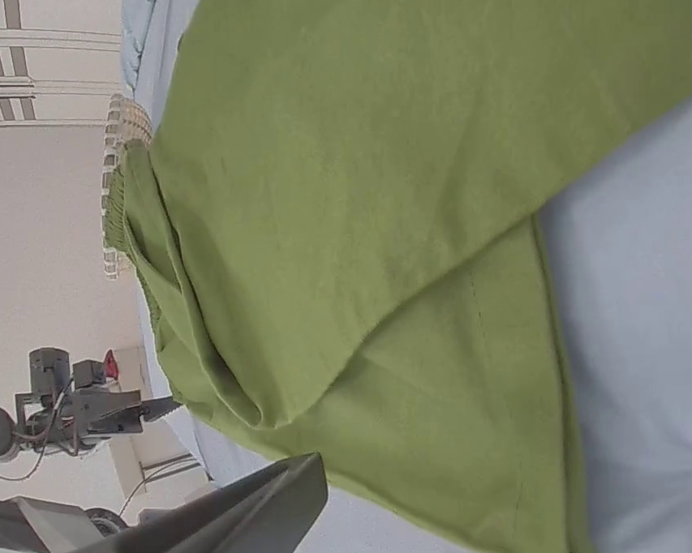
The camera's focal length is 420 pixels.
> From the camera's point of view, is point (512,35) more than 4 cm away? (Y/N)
Y
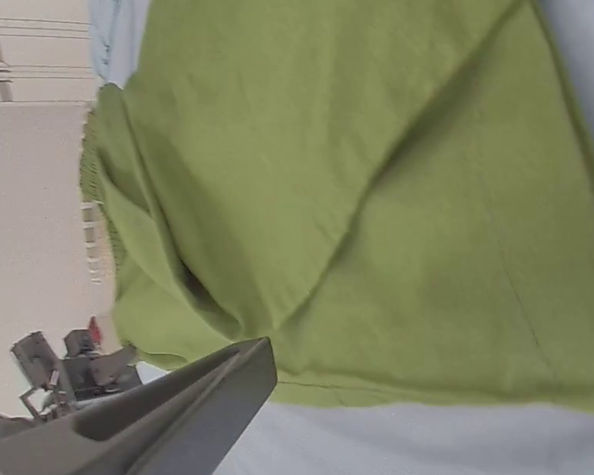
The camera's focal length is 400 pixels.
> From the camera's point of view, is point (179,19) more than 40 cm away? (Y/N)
N
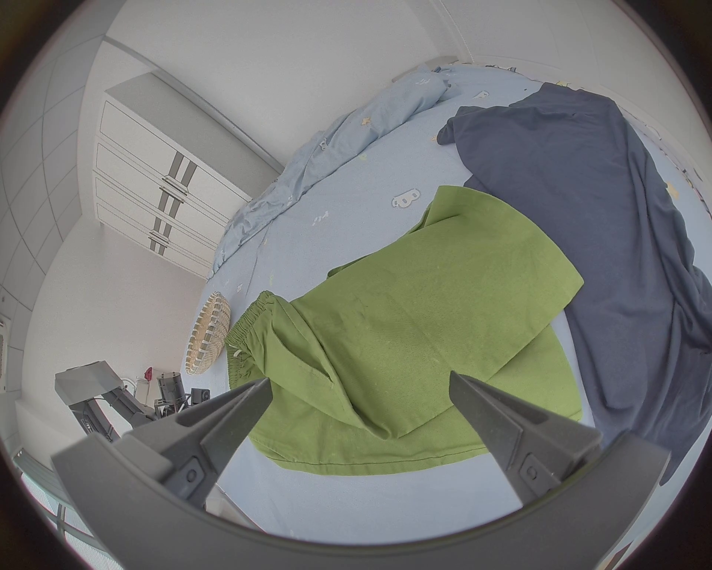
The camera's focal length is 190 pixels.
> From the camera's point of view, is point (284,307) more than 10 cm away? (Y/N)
Y
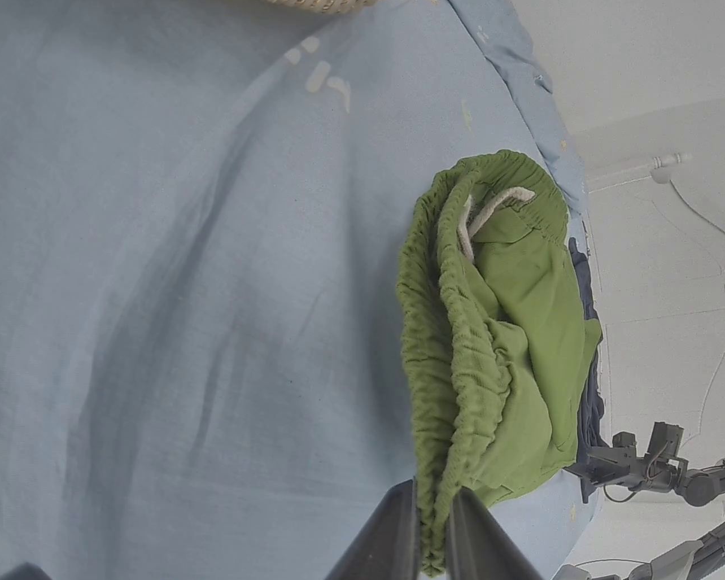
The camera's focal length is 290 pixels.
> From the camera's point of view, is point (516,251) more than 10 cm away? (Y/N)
Y
